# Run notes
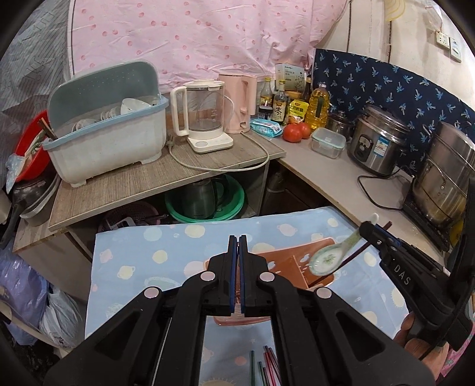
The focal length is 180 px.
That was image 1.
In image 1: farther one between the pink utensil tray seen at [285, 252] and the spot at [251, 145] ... spot at [251, 145]
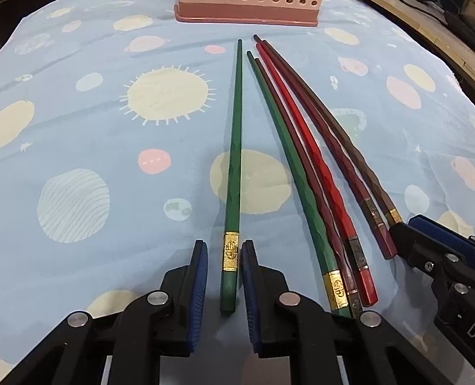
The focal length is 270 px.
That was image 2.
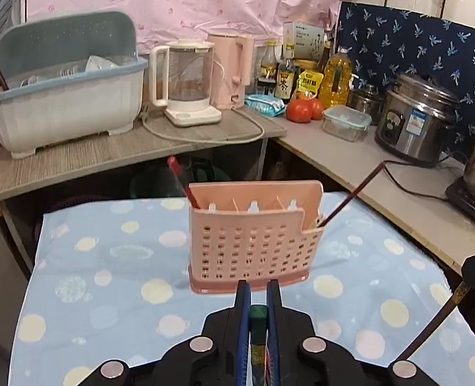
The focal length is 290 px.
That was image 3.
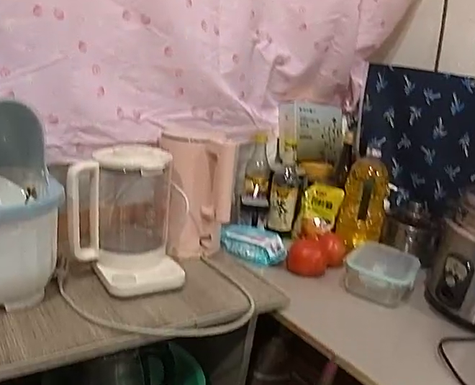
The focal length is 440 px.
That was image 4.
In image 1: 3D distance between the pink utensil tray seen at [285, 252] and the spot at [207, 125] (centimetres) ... 49
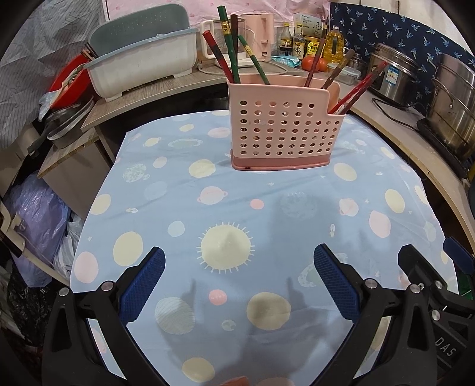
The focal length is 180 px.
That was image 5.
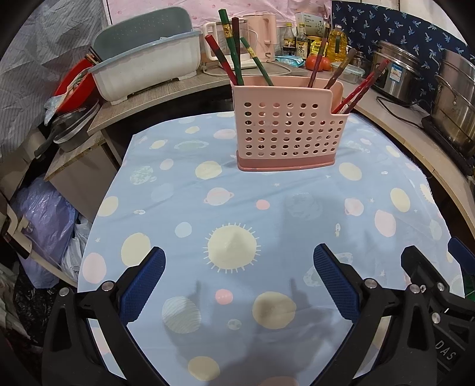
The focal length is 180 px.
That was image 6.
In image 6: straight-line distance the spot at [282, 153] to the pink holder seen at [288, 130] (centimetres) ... 4
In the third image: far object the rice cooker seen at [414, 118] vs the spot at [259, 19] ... spot at [259, 19]
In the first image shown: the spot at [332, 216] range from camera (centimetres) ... 48
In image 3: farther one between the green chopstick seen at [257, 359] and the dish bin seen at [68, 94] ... dish bin
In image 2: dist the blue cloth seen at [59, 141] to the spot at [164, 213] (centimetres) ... 10
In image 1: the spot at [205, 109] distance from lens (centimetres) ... 55
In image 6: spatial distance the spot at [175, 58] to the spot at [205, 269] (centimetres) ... 61
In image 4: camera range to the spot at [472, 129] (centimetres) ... 104
